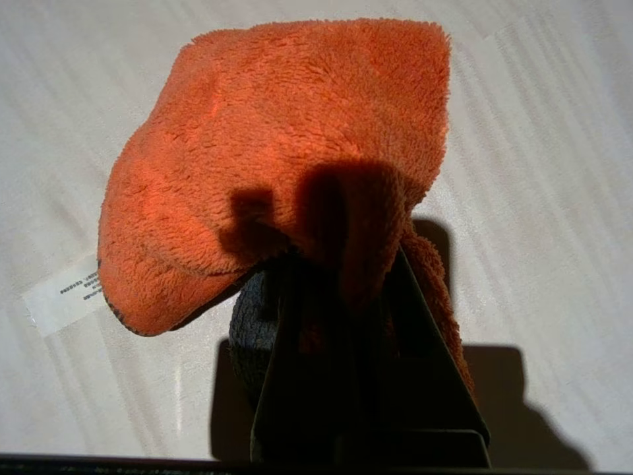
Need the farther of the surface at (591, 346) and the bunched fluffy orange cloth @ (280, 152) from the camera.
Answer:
the surface at (591, 346)
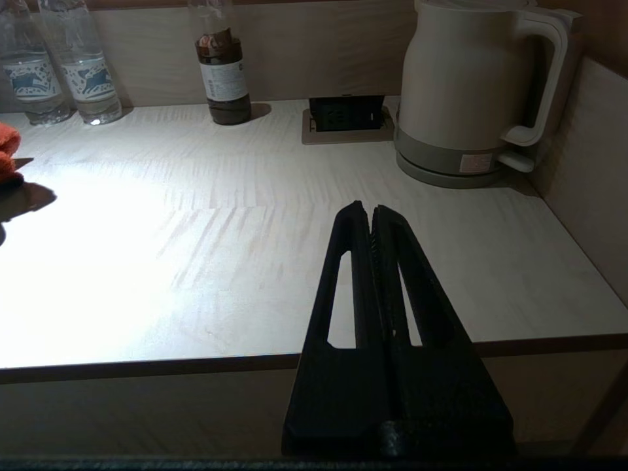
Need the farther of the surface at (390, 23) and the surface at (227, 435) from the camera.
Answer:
the surface at (390, 23)
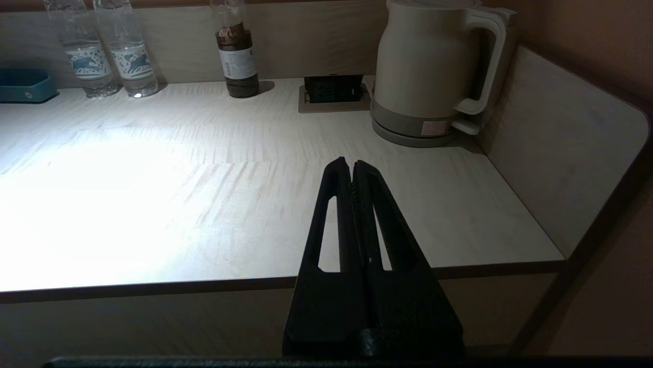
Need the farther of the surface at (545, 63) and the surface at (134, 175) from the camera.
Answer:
the surface at (134, 175)
